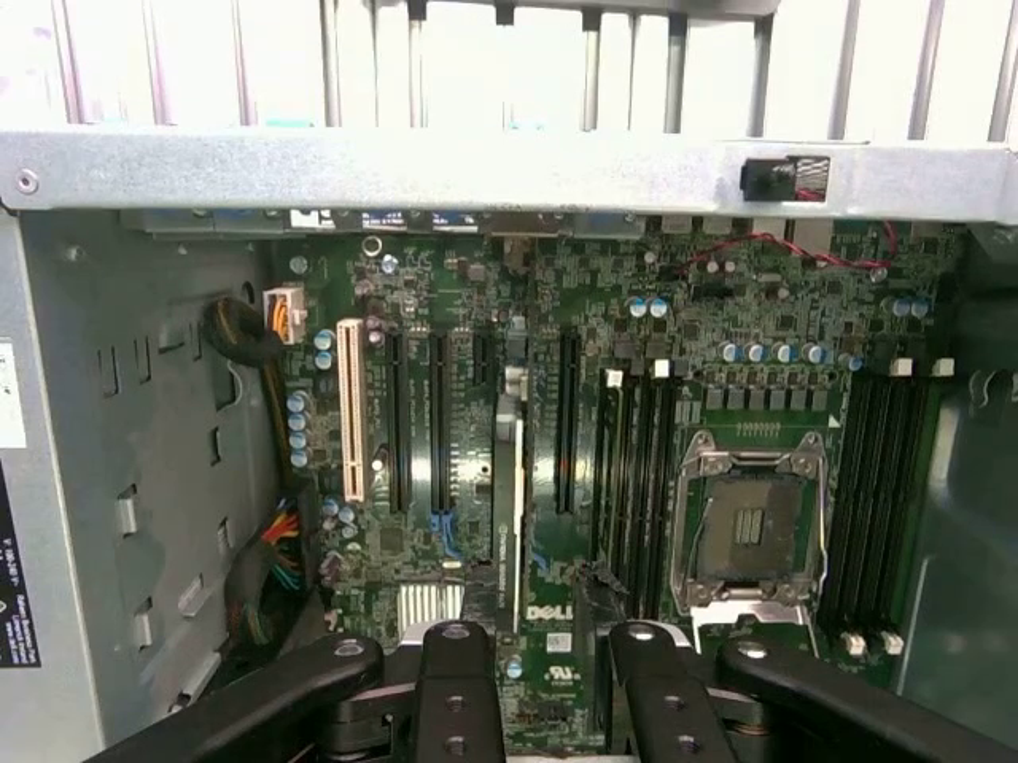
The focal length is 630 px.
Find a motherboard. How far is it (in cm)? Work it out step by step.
Pixel: (665, 420)
Opposite edges: (313, 479), (921, 490)
Size in pixels = sqrt((921 - 313)**2 + (490 - 479)**2) = 608 px
True size ~ 30.7 cm
Distance from the camera = focal length * true size / size in pixels = 630 * 30.7 / 608 = 31.8 cm
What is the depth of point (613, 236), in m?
0.181
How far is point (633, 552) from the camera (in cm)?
32.0
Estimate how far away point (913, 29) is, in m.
0.289
